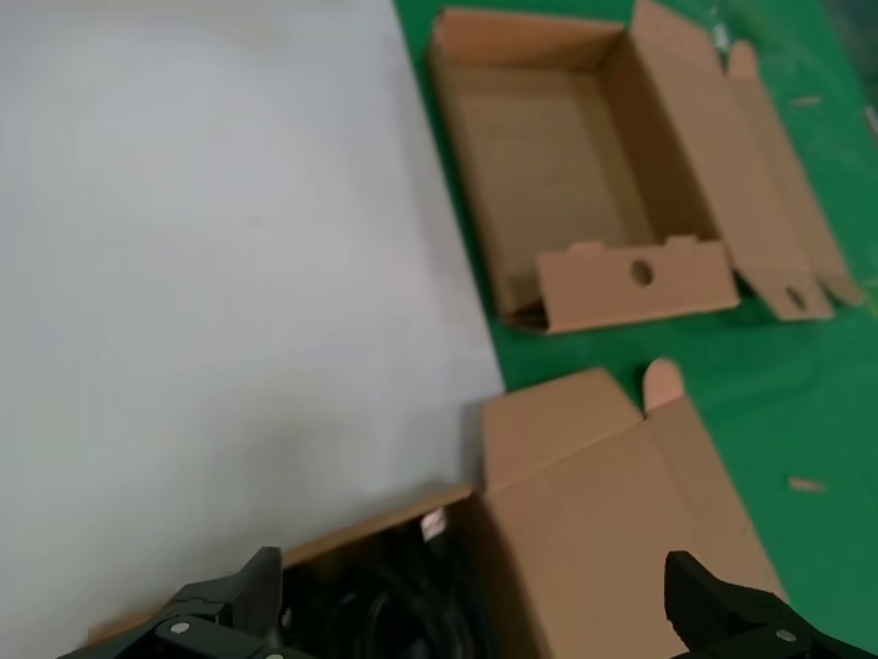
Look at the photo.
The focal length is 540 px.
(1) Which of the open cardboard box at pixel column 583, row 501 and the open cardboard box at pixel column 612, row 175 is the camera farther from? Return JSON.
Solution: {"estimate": "open cardboard box at pixel column 612, row 175"}
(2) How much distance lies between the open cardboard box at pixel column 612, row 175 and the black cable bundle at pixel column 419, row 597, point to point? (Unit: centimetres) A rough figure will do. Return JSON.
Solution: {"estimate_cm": 38}
